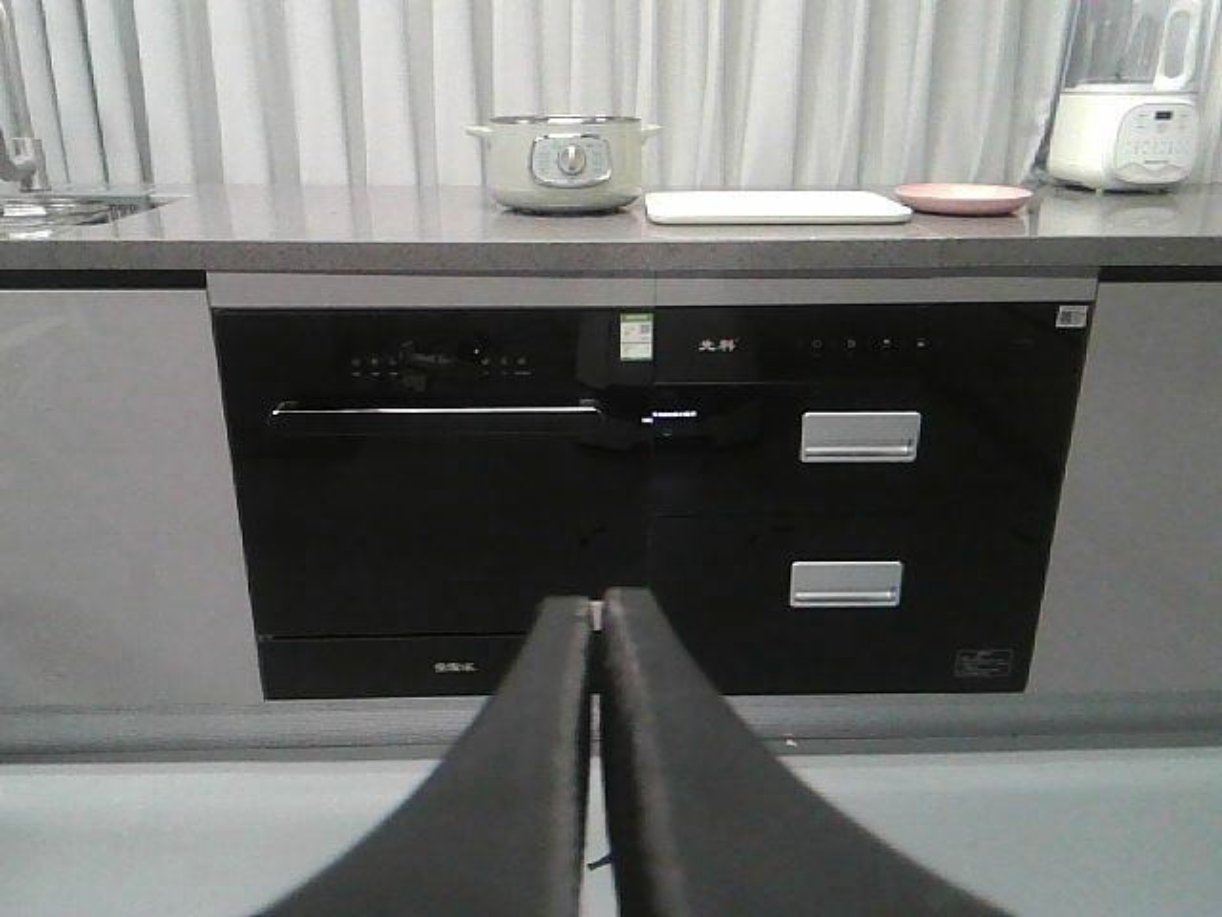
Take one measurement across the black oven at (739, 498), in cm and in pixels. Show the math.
Actual size: about 113.9 cm
Endpoints: (239, 502), (1056, 496)
Size in pixels = sqrt((1056 - 239)^2 + (502 - 496)^2) = 817 px
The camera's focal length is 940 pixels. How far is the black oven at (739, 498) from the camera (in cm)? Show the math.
Depth = focal length * actual size / size in pixels = 940 * 113.9 / 817 = 131.0 cm
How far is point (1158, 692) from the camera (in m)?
1.501
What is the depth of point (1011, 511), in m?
1.383
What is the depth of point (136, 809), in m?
1.405
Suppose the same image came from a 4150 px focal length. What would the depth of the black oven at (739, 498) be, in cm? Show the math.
Depth = focal length * actual size / size in pixels = 4150 * 113.9 / 817 = 578.6 cm
